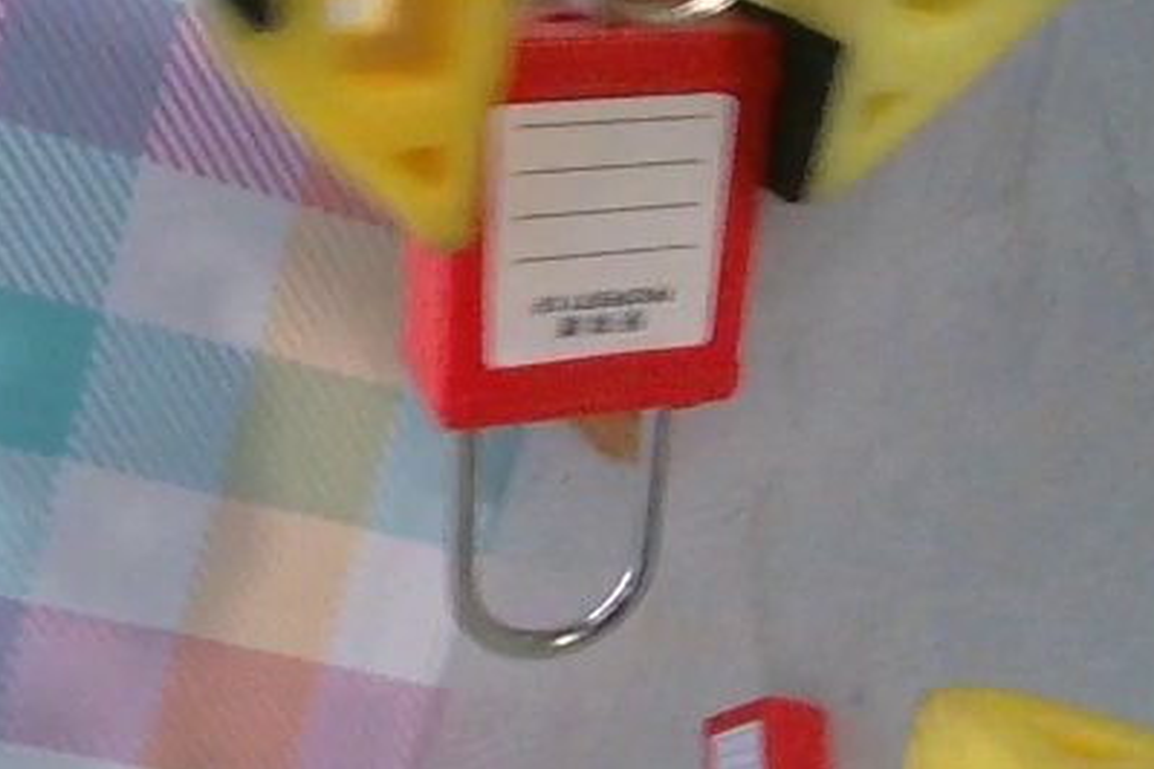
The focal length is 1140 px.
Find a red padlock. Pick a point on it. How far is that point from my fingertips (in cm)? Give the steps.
Where the fingertips would meet: pixel (433, 751), depth ≈ 9.3 cm
Red padlock: pixel (597, 296), depth ≈ 12.8 cm
Ahead = object depth − fingertip depth = 12.8 − 9.3 = 3.5 cm
Right of the fingertips ≈ 1.9 cm
Down from the fingertips ≈ -3.8 cm
Straight-line distance = √(ahead² + right² + down²) = √(3.5² + 1.9² + (-3.8)²) = 5.5 cm
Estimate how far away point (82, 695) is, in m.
0.67
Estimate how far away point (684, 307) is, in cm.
13.1
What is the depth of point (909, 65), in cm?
10.9
